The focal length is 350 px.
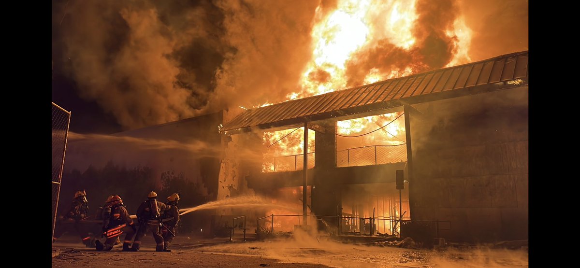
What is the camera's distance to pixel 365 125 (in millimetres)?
20078

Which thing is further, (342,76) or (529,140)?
(342,76)

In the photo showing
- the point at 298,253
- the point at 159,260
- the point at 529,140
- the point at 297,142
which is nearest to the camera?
the point at 529,140

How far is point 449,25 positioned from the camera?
19.2 meters

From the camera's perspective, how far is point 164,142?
813 inches

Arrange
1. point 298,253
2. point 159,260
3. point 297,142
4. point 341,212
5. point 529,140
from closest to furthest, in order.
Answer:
point 529,140, point 159,260, point 298,253, point 341,212, point 297,142

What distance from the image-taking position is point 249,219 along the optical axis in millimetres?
19953

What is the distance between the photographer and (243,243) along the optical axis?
45.0 ft

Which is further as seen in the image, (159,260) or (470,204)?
(470,204)

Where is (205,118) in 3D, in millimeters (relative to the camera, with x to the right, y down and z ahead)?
(-4788, -900, 19672)

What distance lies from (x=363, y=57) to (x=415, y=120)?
5.99 metres

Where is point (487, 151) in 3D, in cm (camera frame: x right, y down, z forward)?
(770, 68, 1355)

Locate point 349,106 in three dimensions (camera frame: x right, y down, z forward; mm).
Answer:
(2582, -1192, 15078)

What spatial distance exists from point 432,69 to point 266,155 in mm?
10737

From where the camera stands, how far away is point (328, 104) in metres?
16.5

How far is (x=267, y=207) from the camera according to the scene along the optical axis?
68.6 ft

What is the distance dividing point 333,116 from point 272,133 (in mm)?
7014

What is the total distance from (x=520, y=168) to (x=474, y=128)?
2188 mm

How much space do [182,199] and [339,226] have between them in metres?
8.76

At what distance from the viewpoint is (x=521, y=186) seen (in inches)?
499

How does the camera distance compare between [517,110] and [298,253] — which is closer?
[298,253]

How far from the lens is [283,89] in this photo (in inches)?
872

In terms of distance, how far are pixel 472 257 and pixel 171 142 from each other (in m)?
16.3
